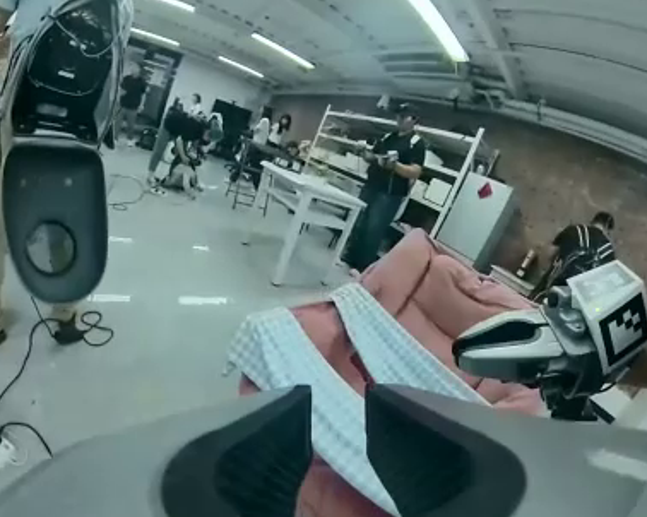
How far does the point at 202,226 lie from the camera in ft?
7.822

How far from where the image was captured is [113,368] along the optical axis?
84.3cm

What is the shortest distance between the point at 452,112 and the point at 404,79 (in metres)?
0.833

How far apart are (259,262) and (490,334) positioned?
2.045 meters

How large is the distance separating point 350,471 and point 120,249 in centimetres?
191.7

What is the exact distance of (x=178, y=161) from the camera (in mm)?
2970

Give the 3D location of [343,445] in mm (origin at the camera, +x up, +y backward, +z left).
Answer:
(-329, -393, -32)

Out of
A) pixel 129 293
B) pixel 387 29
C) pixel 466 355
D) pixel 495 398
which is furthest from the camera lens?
pixel 387 29

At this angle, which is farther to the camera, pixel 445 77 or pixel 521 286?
pixel 445 77

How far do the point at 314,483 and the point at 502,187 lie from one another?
2812 millimetres

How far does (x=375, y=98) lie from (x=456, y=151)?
201.2 centimetres

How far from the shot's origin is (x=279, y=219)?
3411 mm

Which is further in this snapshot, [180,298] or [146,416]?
[180,298]

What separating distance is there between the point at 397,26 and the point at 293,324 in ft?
11.537

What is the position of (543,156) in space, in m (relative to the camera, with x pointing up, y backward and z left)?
(1.192, -2.304, -2.526)

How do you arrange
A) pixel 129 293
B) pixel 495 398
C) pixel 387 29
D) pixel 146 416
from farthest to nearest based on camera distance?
pixel 387 29 → pixel 129 293 → pixel 146 416 → pixel 495 398

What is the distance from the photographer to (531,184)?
2.427 metres

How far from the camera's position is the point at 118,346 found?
0.942 m

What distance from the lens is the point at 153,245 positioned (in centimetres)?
175.1

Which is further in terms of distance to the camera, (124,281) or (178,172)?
(178,172)

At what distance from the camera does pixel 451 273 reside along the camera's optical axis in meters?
0.787

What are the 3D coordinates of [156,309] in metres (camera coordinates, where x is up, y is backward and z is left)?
(-0.267, -1.239, 0.891)

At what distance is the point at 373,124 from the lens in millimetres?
3568
